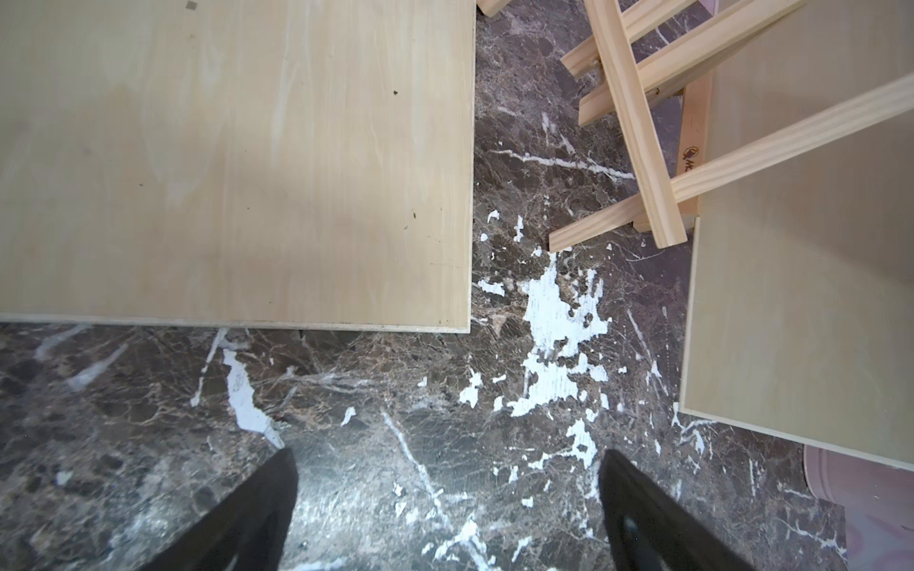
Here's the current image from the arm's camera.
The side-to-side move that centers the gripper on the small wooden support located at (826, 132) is nineteen centimetres right.
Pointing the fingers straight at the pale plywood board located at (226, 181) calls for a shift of eleven centimetres left and six centimetres up.
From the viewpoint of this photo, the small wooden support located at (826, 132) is sixteen centimetres away.
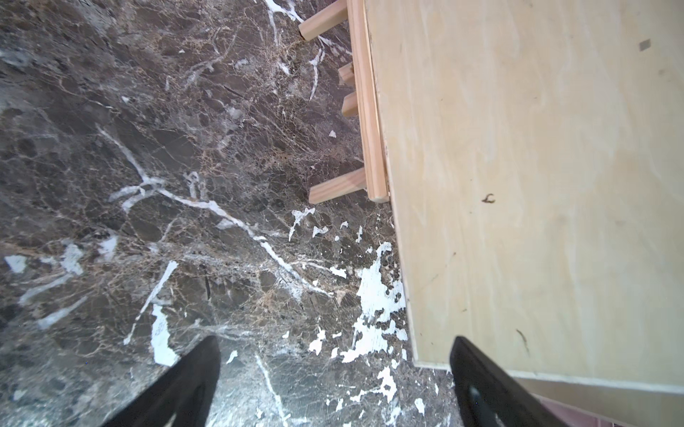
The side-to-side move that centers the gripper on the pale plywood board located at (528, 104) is twelve centimetres right.
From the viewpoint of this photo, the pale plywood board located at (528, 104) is fourteen centimetres away.
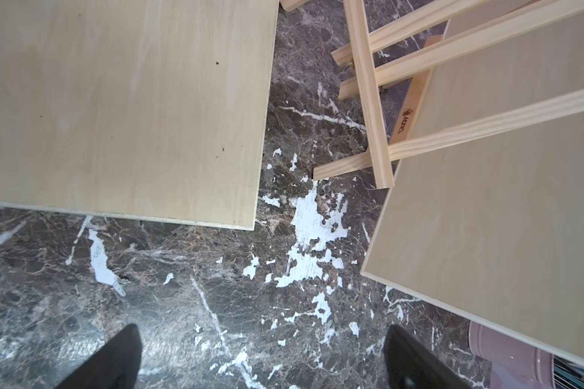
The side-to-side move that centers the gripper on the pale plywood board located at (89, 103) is twelve centimetres left.
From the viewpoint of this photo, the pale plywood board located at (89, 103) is eighteen centimetres away.
